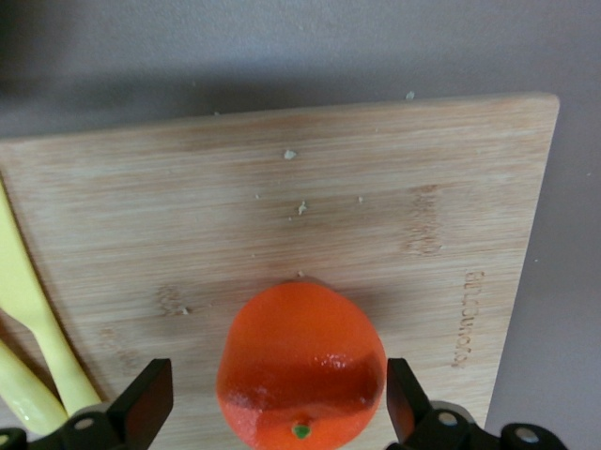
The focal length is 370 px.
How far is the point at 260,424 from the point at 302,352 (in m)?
0.031

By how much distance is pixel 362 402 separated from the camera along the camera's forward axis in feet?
0.458

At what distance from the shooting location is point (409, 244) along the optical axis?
0.173 metres

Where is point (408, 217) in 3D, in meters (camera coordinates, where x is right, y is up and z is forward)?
(0.048, 0.005, 0.166)

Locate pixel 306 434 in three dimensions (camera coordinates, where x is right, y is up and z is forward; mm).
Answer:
(1, -78, 137)

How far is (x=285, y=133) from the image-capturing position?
5.73 inches

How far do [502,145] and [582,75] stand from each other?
50 millimetres

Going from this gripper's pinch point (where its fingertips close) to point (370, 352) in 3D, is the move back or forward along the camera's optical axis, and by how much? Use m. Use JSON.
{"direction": "back", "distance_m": 0.018}

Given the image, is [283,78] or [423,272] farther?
[423,272]

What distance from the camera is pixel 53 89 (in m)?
0.143

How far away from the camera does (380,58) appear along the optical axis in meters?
0.149

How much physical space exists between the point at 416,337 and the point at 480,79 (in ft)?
0.435

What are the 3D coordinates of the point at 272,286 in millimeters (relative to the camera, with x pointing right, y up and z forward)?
(-15, -28, 176)

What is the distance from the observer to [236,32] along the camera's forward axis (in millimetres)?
140

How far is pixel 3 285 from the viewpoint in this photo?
0.523ft

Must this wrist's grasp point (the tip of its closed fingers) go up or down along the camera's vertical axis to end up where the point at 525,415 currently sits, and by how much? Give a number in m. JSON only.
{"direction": "down", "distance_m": 0.073}

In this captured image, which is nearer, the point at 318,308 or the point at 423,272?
the point at 318,308

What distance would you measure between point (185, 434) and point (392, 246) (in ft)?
0.558

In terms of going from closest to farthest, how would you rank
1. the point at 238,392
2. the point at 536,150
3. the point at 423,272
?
1. the point at 238,392
2. the point at 536,150
3. the point at 423,272

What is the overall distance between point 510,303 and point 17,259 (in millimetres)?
240

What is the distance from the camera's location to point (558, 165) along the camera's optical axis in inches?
6.98

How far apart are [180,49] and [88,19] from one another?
3.4cm

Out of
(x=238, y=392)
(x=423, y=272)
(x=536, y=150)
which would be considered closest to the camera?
(x=238, y=392)

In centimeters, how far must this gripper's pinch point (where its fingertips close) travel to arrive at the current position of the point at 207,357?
5.1

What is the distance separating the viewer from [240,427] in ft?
0.461

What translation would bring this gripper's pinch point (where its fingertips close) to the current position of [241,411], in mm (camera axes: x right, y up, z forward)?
(-13, -7, -27)
